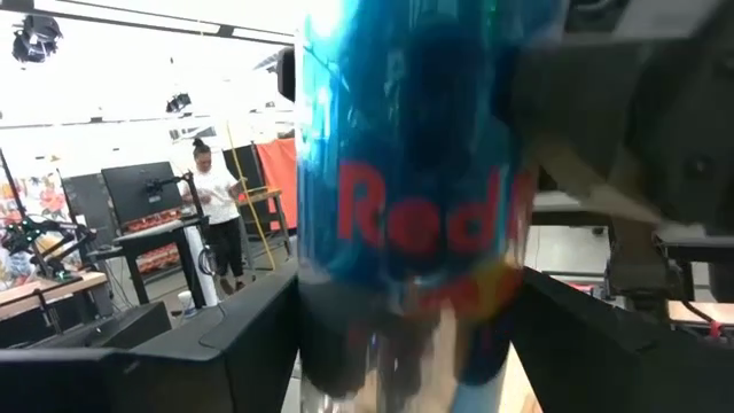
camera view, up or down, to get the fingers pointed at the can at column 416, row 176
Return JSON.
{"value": "up"}
